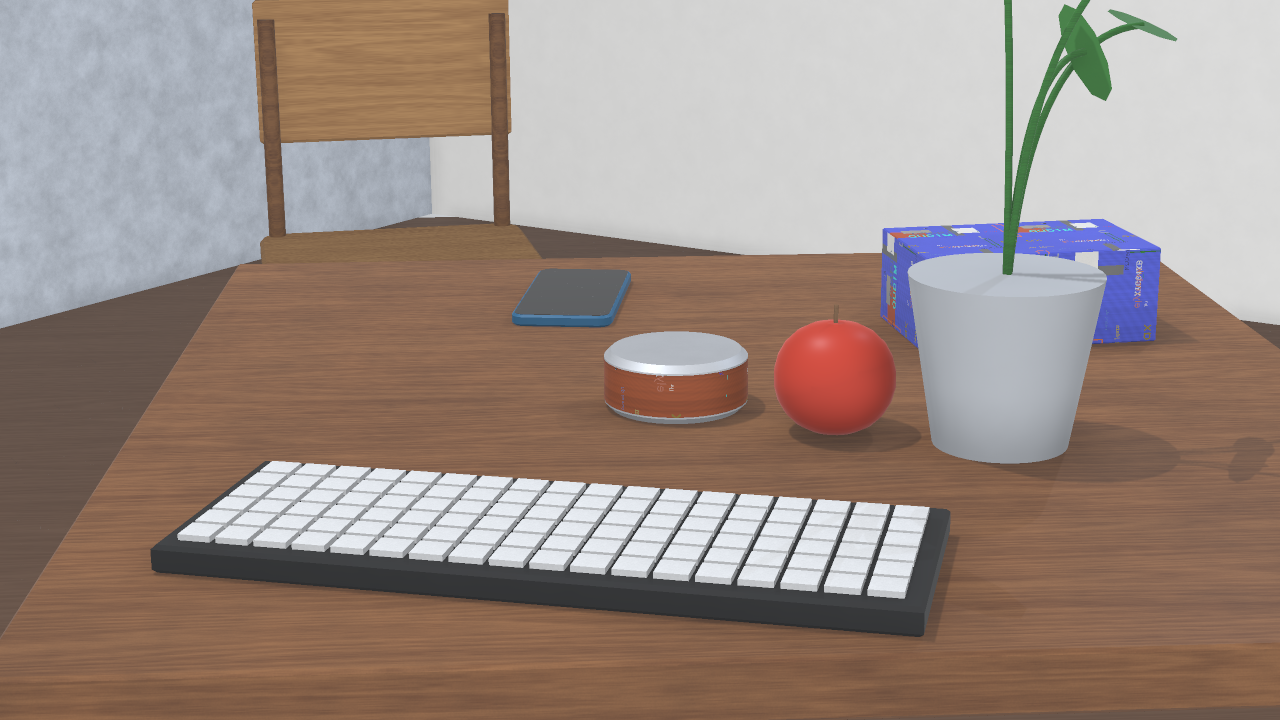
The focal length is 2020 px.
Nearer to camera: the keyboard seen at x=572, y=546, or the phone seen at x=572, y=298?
The keyboard
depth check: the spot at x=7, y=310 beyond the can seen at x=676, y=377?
Yes
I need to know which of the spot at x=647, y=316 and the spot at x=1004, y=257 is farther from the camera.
The spot at x=647, y=316
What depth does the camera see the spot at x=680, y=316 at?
5 feet
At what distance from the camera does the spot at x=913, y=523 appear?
3 feet
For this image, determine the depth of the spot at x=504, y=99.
11 feet
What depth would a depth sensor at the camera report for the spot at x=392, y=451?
4 feet
